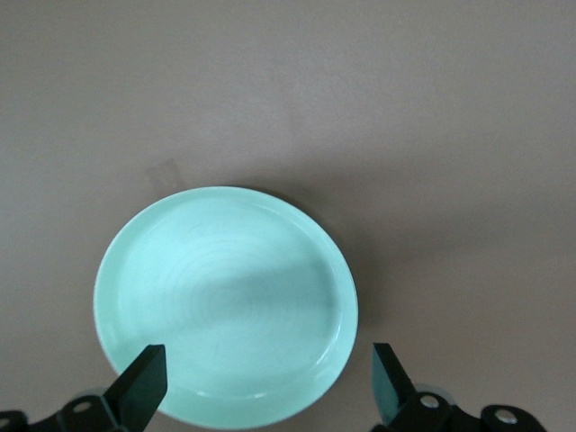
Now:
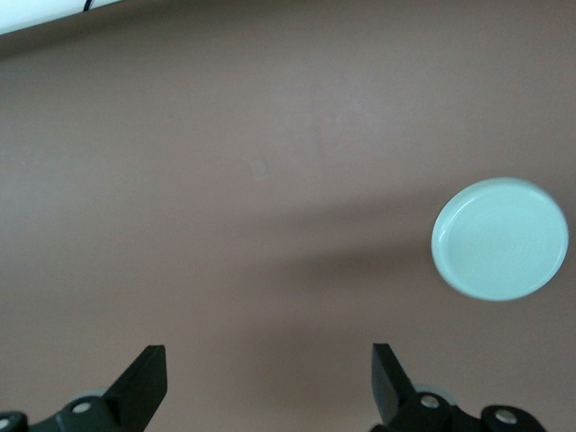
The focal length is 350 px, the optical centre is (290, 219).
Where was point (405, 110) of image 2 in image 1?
[472, 26]
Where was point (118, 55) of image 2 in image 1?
out of view
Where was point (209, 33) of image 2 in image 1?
out of view
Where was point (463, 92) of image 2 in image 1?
out of view
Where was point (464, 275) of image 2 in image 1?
out of view
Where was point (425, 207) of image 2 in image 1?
[517, 226]
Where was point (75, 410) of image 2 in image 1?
on the gripper
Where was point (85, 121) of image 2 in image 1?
out of view
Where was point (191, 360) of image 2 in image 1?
out of view
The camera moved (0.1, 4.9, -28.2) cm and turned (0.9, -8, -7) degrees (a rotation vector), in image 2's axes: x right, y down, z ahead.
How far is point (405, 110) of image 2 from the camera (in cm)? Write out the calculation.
Same point in image 1: (472, 26)
Lens distortion: small
Without the rotation = (472, 26) rotated by (-0.9, 8, 7) degrees = (562, 44)
Parallax in x = 562 - 405 = 157 px
Pixels from centre = 562 - 290 = 272 px
Depth = (focal length * move right - pixels from centre * move ahead) / parallax = (350 * 0.1 - 272 * (-28.2)) / 157 = (35 - (-7670.4)) / 157 = 7705.4 / 157 = 49.1 cm
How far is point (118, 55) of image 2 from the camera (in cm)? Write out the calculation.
Same point in image 1: out of view, so can't triangulate
Depth by eye ~ 53.8 cm
